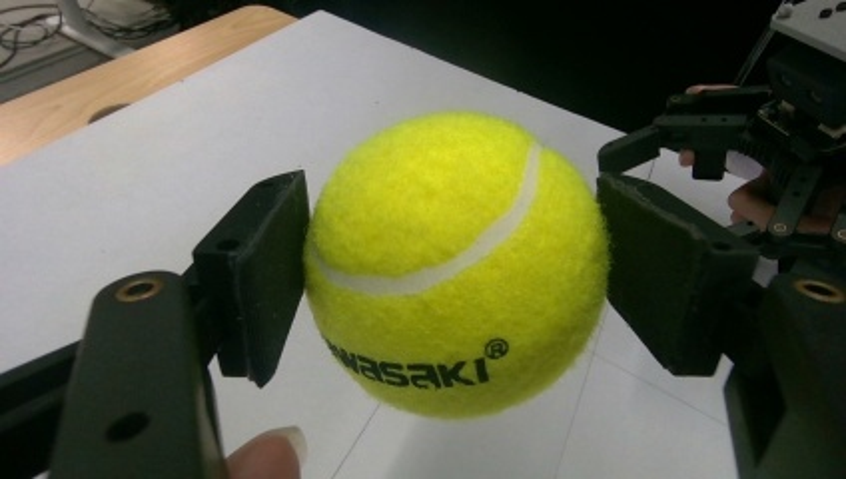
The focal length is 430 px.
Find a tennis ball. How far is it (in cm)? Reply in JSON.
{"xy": [455, 254], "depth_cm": 6.4}
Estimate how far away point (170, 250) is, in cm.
26.3
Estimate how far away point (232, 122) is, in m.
0.350
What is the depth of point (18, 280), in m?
0.235
